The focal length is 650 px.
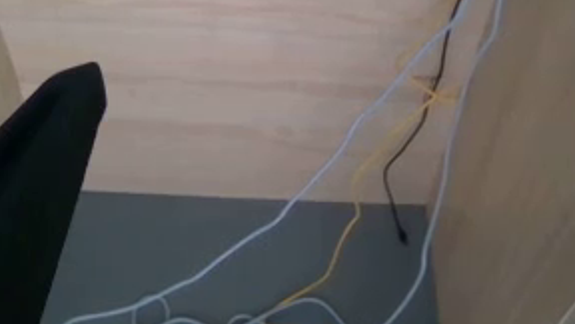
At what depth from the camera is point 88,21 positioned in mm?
1016

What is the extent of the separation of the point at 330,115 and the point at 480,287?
371 millimetres

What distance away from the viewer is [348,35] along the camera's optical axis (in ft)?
3.351

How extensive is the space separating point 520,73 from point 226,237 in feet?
2.129

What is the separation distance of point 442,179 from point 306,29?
1.267ft

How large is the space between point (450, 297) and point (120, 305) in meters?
0.563

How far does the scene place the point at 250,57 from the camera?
1063mm

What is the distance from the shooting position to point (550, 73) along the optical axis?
75.9cm

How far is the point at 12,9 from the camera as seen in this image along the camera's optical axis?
3.291 feet

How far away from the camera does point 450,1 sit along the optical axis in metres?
0.960

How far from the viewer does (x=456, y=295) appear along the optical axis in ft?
3.615

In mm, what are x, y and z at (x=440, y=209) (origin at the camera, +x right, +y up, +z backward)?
(277, -86, -1216)

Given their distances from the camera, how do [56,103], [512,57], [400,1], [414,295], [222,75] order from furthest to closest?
[414,295] → [222,75] → [400,1] → [512,57] → [56,103]

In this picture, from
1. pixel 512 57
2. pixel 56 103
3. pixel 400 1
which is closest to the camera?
pixel 56 103

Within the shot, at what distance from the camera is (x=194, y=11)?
99.6 cm

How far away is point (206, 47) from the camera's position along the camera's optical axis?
1.052m

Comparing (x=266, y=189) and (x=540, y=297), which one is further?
(x=266, y=189)

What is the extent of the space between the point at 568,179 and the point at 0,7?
2.664 feet

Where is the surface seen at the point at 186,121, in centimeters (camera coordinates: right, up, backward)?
(-17.1, 6.9, -117.7)

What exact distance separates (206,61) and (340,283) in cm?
46.6

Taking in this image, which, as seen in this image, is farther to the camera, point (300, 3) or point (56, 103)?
point (300, 3)

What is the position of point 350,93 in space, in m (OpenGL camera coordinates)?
(0.107, 0.112, -1.113)

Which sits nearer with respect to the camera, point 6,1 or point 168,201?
point 6,1
